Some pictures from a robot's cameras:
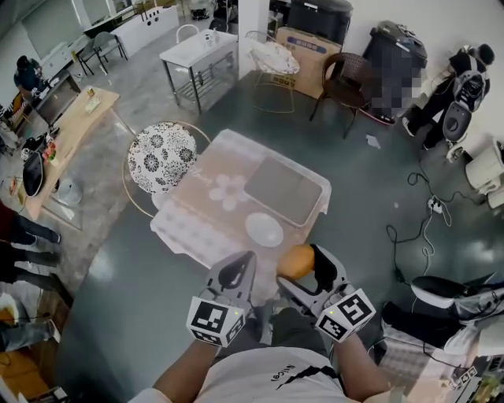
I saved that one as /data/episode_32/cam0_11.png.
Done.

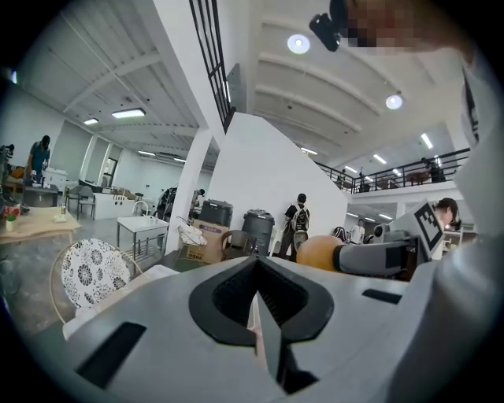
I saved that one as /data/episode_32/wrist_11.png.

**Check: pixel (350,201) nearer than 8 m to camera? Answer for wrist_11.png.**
yes

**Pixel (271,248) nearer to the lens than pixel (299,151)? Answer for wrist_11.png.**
yes

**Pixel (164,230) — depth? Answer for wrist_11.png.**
1.61 m

